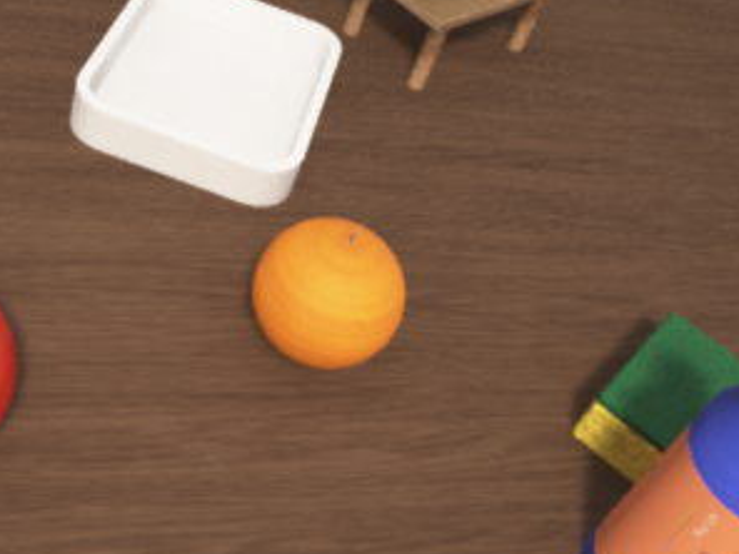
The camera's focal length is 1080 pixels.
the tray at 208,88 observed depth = 692 mm.
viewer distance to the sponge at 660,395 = 586 mm.
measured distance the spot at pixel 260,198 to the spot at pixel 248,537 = 218 mm.
